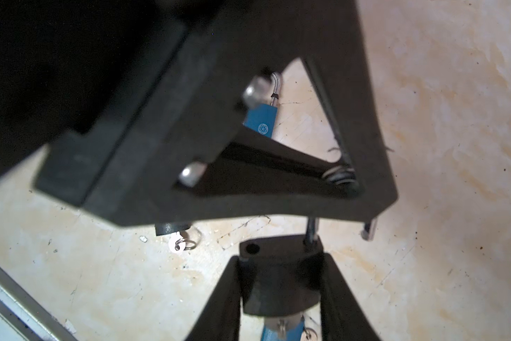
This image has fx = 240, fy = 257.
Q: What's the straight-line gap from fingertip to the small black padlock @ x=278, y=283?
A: ~1.2 cm
